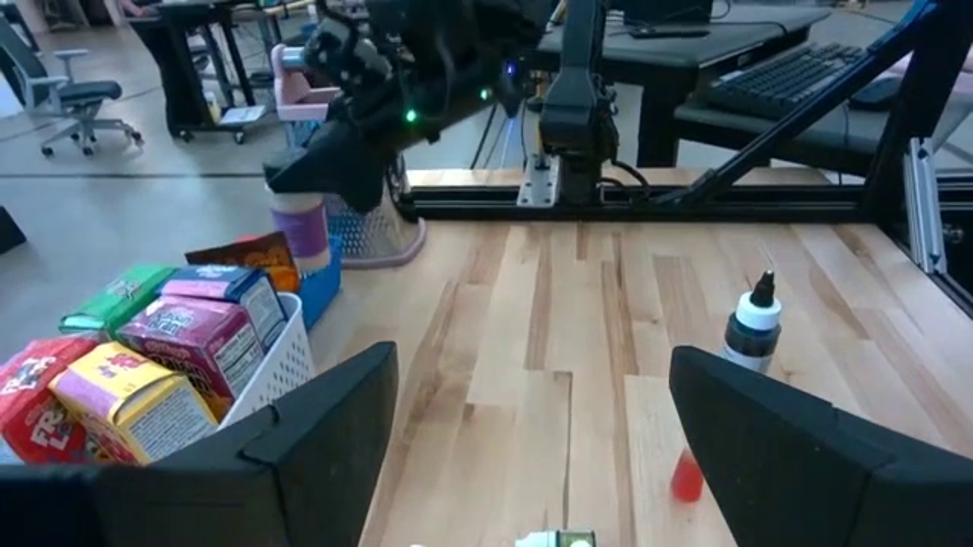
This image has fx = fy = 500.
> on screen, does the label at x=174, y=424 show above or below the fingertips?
Below.
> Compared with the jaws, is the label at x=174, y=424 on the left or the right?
Left.
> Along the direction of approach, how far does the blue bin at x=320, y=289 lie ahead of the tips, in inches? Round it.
15 in.
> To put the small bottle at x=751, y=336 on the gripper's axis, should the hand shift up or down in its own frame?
Down.
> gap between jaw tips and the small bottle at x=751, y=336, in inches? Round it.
12 in.
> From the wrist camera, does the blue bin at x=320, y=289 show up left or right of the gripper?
Left.
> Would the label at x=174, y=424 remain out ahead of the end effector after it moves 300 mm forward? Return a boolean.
False
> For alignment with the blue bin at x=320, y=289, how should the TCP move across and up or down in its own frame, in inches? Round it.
Left by 7 in; down by 5 in.
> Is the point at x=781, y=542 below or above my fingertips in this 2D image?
Below.
